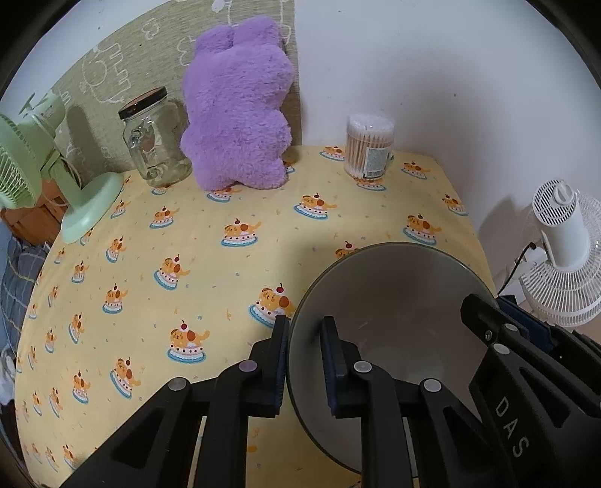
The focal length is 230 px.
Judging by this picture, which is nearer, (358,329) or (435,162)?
(358,329)

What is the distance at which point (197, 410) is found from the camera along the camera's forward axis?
63 millimetres

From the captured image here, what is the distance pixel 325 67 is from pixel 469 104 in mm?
224

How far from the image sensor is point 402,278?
132 mm

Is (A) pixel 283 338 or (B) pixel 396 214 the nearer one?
(A) pixel 283 338

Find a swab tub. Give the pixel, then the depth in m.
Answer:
(368, 146), 0.224 m

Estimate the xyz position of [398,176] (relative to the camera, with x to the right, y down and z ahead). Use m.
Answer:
(0.124, -0.112, 0.267)

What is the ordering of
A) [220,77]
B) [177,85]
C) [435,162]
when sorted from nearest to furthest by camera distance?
[220,77], [177,85], [435,162]

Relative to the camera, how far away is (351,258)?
0.399 ft

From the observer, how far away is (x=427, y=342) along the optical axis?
0.13 m

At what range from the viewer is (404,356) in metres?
0.14

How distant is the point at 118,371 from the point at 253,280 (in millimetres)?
167

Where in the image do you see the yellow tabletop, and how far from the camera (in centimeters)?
(210, 263), 20.8 centimeters

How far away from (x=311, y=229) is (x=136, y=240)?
0.21 metres

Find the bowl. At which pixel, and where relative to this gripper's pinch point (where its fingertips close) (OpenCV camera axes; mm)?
(394, 300), offset (59, -10, 7)

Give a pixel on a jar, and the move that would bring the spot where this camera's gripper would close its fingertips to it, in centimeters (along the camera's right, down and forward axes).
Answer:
(154, 139), offset (-18.6, -18.9, 8.5)

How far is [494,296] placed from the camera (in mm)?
173

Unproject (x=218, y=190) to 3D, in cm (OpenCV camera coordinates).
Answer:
(-10.6, -9.0, 26.5)

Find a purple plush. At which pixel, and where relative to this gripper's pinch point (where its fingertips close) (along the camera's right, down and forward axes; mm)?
[237, 105], offset (-64, -188, 52)

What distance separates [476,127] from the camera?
9.67 inches

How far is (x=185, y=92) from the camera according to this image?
187 mm

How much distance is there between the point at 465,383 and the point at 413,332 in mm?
52
